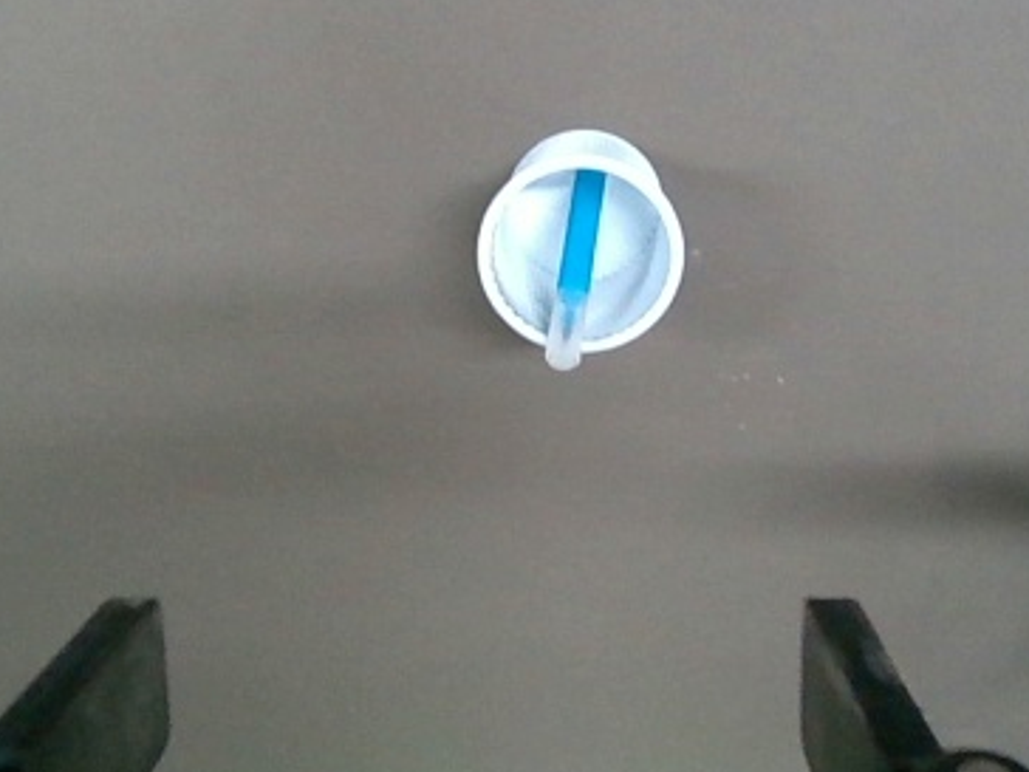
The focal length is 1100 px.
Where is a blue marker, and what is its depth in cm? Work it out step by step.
Pixel: (592, 185)
Edge pixels: (560, 369), (589, 171)
Apparent size = √((589 − 560)² + (369 − 171)²) = 200 px
Physical size ≈ 9.5 cm
Distance = focal length × physical size / apparent size = 1100 × 9.5 / 200 = 52.2 cm
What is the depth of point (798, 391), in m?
0.596
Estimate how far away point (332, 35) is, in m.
0.555
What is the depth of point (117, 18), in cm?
55.7
